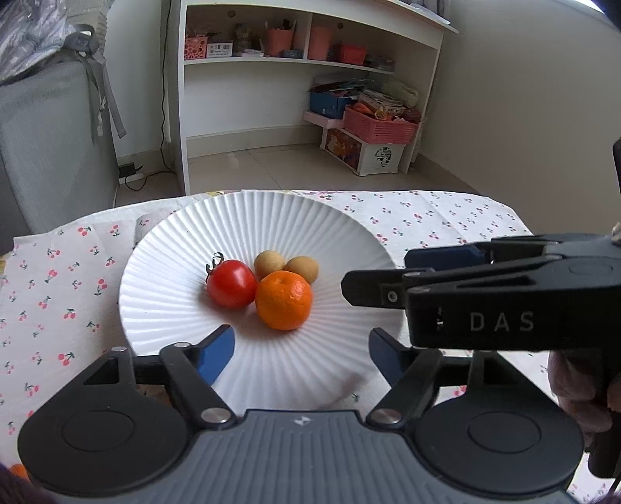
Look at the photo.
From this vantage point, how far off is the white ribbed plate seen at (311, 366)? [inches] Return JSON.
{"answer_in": 7.0}
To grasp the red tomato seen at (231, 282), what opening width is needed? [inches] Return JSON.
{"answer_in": 1.4}
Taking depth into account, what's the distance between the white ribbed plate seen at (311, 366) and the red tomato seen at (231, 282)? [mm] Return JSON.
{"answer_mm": 85}
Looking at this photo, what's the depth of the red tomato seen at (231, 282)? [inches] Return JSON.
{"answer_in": 8.3}
